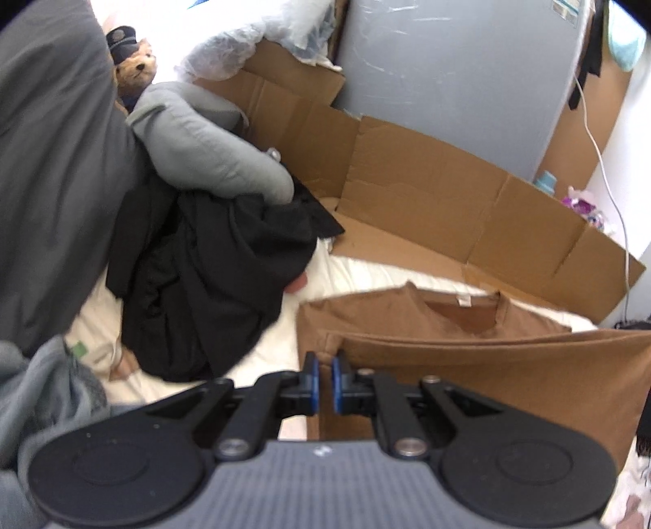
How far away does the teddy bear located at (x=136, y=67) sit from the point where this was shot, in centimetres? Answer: 30.3 cm
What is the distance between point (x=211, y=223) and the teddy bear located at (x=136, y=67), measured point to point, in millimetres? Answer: 303 mm
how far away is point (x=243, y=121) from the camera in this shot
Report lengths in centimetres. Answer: 49.8 cm
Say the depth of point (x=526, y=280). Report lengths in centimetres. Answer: 53.7 cm
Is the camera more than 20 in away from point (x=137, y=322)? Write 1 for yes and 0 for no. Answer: 0
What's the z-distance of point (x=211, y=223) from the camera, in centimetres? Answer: 34.2 cm
